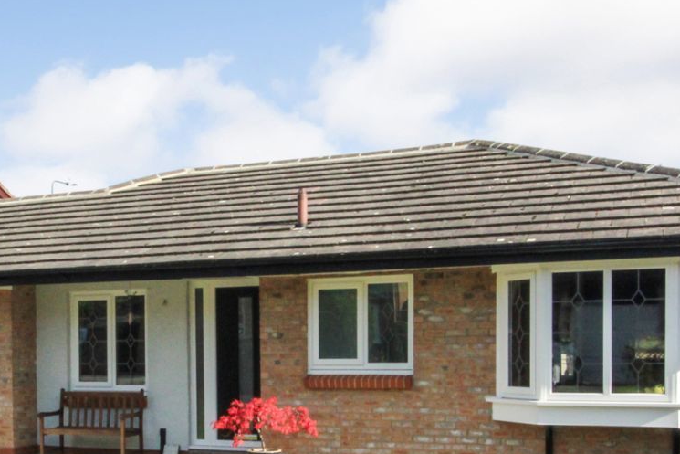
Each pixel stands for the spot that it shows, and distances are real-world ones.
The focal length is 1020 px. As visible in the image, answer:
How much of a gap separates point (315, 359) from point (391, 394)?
1.12 m

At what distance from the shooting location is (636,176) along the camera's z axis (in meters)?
13.4

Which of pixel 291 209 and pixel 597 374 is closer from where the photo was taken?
pixel 597 374

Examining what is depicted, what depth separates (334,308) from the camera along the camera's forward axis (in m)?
13.5

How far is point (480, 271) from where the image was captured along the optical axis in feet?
41.8

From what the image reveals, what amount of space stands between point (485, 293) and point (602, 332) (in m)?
1.49

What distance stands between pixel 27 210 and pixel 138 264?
4663 mm

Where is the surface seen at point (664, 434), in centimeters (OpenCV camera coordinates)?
(366, 238, 1207)

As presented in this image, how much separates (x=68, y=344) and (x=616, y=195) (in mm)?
8119

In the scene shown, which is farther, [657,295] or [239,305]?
[239,305]

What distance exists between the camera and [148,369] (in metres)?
14.8

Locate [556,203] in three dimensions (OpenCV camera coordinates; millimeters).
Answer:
(2583, -259, 12951)

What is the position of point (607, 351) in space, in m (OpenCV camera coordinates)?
(2.94, 1.40, 11.79)

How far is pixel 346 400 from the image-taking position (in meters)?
13.1

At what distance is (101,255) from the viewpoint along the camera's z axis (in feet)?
45.9

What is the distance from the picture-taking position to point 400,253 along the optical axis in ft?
40.4

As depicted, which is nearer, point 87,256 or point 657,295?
point 657,295

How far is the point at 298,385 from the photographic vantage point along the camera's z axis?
13329mm

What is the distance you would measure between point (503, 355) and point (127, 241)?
5.51m

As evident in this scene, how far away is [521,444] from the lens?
1243 centimetres

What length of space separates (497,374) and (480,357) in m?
0.31
